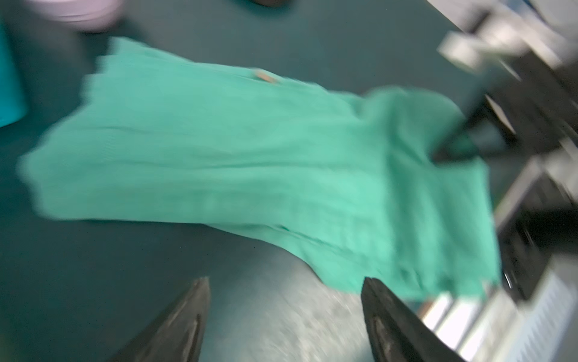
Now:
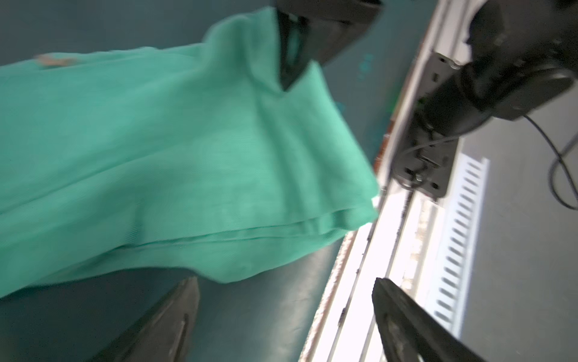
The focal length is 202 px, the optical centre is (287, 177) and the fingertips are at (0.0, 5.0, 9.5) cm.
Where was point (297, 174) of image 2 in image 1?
[420, 230]
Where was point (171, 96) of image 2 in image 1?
[331, 130]
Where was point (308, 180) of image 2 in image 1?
[430, 239]
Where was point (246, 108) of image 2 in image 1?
[377, 156]
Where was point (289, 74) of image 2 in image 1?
[447, 156]
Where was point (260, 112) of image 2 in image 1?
[392, 165]
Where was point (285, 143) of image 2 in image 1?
[414, 201]
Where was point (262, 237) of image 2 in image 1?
[371, 267]
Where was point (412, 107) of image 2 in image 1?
[514, 215]
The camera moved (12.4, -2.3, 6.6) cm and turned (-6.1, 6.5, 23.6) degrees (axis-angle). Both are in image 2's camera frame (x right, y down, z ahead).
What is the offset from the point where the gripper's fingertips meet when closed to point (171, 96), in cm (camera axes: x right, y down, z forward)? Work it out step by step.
In image 1: (331, 130)
Lens distortion: small
With the camera's turn undone = (331, 130) rotated by (6.1, -6.5, -23.6) degrees = (282, 98)
Parallax in x = 282 − 171 = 111 px
Pixels from centre = 282 − 287 = -5 px
Depth = (focal length × move right − pixels from centre × move ahead) / parallax = (202 × 12.4 − (-5) × 6.6) / 111 = (2504.8 − (-33)) / 111 = 2537.8 / 111 = 22.9 cm
Right of the camera ≈ -13.2 cm
Down from the camera ≈ -8.6 cm
Offset = (right, down, depth) − fingertips = (-13.2, -8.6, 22.9) − (0.0, 5.0, 9.5) = (-13.2, -13.6, 13.4) cm
Is that point where the fingertips would close? no
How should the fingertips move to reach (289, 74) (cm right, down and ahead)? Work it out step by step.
In image 1: (447, 156)
Lens distortion: small
With the camera's turn undone = (447, 156) rotated by (6.1, -6.5, -23.6) degrees = (393, 81)
Parallax in x = 393 − 289 = 104 px
Pixels from centre = 393 − 287 = 106 px
Depth = (focal length × move right − pixels from centre × move ahead) / parallax = (202 × 12.4 − 106 × 6.6) / 104 = (2504.8 − 699.6) / 104 = 1805.2 / 104 = 17.4 cm
Right of the camera ≈ 0.2 cm
Down from the camera ≈ -8.2 cm
Offset = (right, down, depth) − fingertips = (0.2, -8.2, 17.4) − (0.0, 5.0, 9.5) = (0.2, -13.2, 7.9) cm
Is that point where the fingertips would close? no
